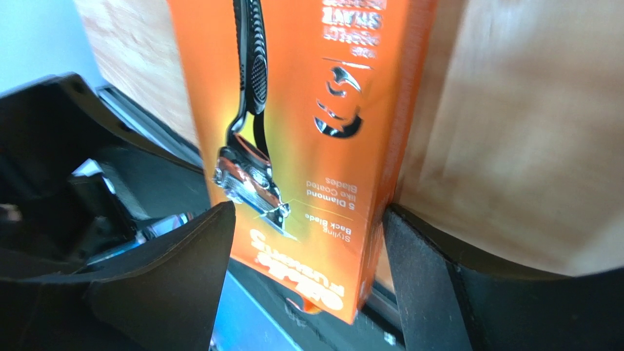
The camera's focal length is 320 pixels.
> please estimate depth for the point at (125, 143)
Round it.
about 19 centimetres
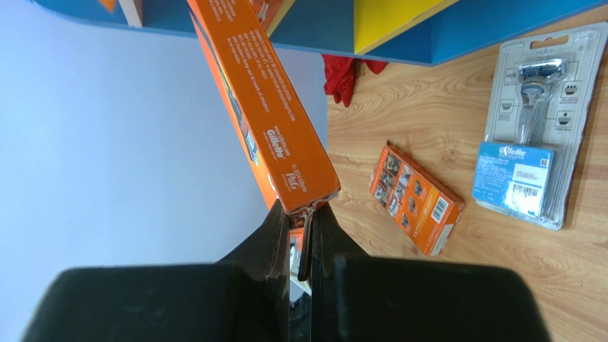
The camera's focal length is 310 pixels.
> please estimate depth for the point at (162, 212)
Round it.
about 75 centimetres
